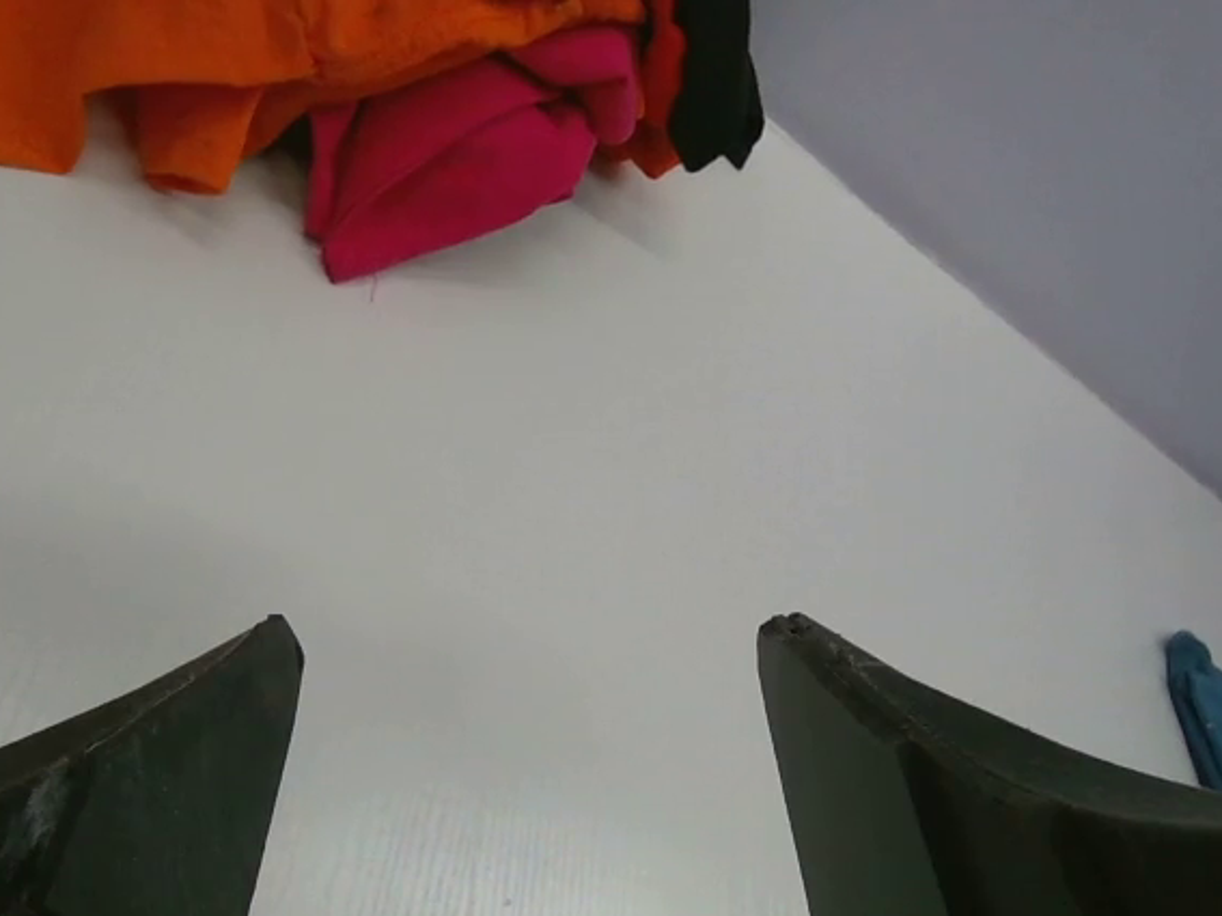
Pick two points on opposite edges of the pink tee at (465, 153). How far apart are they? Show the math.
True size: about 13.7 cm
Edge pixels: (308, 204), (643, 96)
Size in pixels = sqrt((643 - 308)^2 + (204 - 96)^2) = 352 px
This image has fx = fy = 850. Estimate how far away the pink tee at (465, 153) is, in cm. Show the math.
Depth = focal length * true size / size in pixels = 850 * 13.7 / 352 = 33.1 cm
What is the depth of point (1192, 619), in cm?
67.1
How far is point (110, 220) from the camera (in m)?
0.265
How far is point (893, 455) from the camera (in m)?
0.491
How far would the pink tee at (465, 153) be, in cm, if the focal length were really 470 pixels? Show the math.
Depth = focal length * true size / size in pixels = 470 * 13.7 / 352 = 18.3 cm
